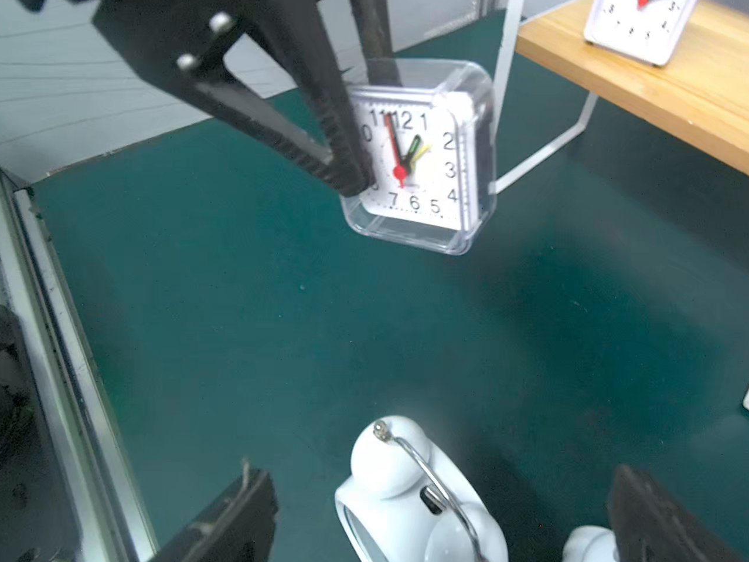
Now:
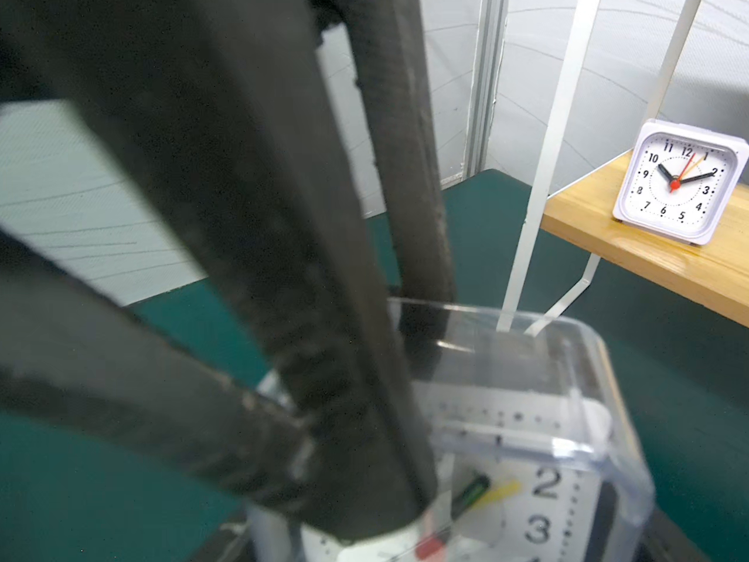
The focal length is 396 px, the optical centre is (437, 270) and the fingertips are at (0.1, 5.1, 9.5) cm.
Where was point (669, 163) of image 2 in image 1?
out of view
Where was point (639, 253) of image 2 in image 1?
[605, 76]
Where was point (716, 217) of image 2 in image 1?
[677, 36]
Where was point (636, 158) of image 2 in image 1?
out of view
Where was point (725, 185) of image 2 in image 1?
out of view
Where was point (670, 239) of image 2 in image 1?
[635, 61]
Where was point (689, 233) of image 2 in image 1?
[652, 54]
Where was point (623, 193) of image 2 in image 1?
[594, 12]
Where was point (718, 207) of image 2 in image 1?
[679, 25]
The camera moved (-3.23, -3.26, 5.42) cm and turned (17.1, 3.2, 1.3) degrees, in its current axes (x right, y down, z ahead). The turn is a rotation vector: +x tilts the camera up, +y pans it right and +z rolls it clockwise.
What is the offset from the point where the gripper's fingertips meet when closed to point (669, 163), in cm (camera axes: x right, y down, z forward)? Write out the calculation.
Match in image 1: out of view, so can't triangulate
Estimated depth ≈ 24.2 cm
Right of the camera ≈ 14.2 cm
Down from the camera ≈ -6.1 cm
From the fingertips = (right, down, depth) - fingertips = (14.2, -6.1, 24.2) - (0.1, 5.1, 9.5) = (14.1, -11.2, 14.7) cm
Between the fingers? no
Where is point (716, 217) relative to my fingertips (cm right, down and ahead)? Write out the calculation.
Match in image 1: (677, 36)
Lens distortion: small
Without the rotation = (677, 36) rotated by (-17.1, -3.2, -1.3) degrees = (619, 175)
Shift in x = 619 - 716 = -97 px
Pixels from centre = 619 - 437 = 182 px
Depth = (focal length · move right - pixels from centre · move ahead) / shift = (396 · (-3.23) - 182 · 5.42) / (-97) = (-1279.08 - 986.44) / (-97) = -2265.52 / (-97) = 23.4 cm
Right of the camera ≈ 16.5 cm
Down from the camera ≈ -2.9 cm
From the fingertips = (right, down, depth) - fingertips = (16.5, -2.9, 23.4) - (0.1, 5.1, 9.5) = (16.4, -8.0, 13.9) cm
Between the fingers? no
